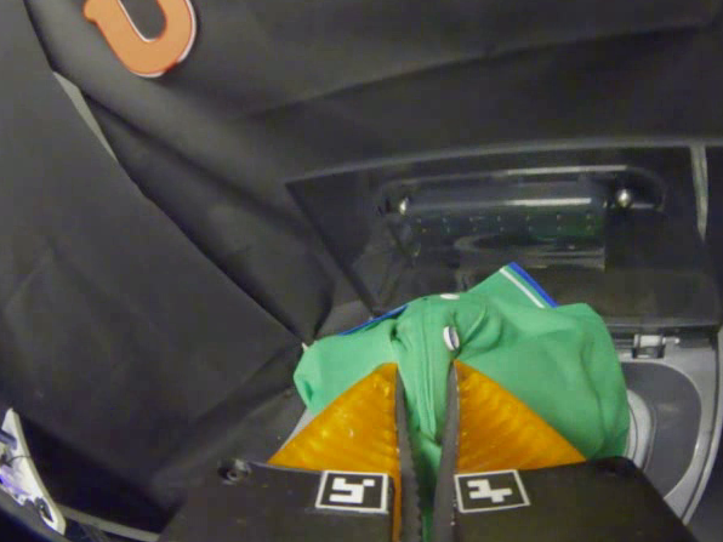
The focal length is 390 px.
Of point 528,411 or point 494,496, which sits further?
point 528,411

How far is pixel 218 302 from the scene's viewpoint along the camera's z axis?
1.063m

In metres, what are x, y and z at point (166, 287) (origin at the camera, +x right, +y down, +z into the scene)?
(-0.519, 0.070, 0.946)

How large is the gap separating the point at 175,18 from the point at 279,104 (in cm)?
28.0

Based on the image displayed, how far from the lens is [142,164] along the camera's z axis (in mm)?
793

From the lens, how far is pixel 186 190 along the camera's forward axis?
0.877 metres

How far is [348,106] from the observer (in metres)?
0.562

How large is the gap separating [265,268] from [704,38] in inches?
43.68

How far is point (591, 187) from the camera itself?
0.669 ft

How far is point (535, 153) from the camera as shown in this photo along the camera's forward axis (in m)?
0.202

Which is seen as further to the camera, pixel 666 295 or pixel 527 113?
pixel 527 113

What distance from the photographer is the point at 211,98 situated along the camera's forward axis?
62.1cm

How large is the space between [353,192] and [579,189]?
0.164 metres

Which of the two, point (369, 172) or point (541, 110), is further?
point (541, 110)

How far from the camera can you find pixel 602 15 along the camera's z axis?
12.08 inches

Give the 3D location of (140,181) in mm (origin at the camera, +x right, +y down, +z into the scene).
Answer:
(-539, -213, 799)

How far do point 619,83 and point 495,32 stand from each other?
0.624 feet
